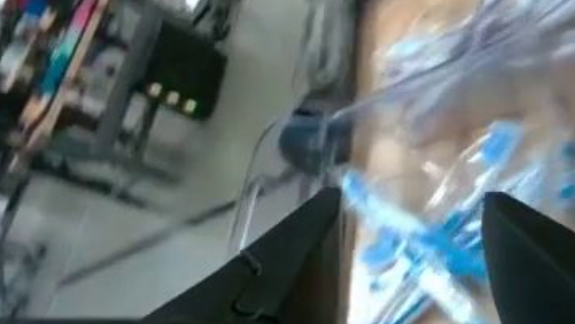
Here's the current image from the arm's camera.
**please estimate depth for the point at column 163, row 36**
3819 mm

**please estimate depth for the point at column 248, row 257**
78 mm

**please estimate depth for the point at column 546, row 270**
72 mm

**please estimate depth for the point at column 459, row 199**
337 mm

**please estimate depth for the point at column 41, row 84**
3765 mm

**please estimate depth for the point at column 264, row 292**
67 mm

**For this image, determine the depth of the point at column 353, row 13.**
584 mm

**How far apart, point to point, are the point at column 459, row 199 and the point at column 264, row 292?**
294 mm

